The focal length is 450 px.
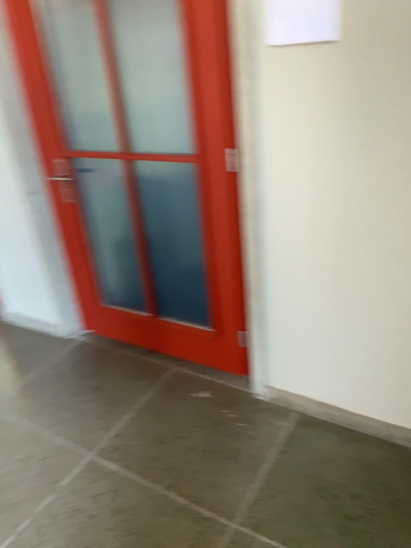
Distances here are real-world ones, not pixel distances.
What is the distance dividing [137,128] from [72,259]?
88cm

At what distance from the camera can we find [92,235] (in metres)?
2.46

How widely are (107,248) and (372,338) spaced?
1353 mm

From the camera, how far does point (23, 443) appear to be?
6.64 ft

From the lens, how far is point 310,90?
4.76 ft

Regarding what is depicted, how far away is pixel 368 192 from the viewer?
1.50m

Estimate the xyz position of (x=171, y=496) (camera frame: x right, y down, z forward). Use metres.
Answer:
(-0.13, 0.86, 1.71)

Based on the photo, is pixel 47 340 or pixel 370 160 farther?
pixel 47 340

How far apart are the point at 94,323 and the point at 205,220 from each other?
42.2 inches

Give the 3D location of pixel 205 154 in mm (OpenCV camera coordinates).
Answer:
(4, -457, 1818)

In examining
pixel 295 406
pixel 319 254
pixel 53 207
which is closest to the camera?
pixel 319 254

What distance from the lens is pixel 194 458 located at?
186cm

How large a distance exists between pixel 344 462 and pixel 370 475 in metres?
0.10

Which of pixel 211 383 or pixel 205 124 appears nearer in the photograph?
pixel 205 124

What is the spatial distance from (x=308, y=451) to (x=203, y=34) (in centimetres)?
164

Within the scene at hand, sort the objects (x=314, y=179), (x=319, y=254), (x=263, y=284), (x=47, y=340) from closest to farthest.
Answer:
(x=314, y=179) < (x=319, y=254) < (x=263, y=284) < (x=47, y=340)

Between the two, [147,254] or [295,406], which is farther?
[147,254]

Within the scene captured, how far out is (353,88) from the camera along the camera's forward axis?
1.38 metres

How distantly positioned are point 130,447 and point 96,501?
263mm

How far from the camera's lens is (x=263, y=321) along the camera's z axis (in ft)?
6.43

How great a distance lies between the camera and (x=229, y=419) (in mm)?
2035

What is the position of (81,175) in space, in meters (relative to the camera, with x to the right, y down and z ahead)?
(-0.74, -0.55, 2.71)

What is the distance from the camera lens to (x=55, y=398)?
2266 mm
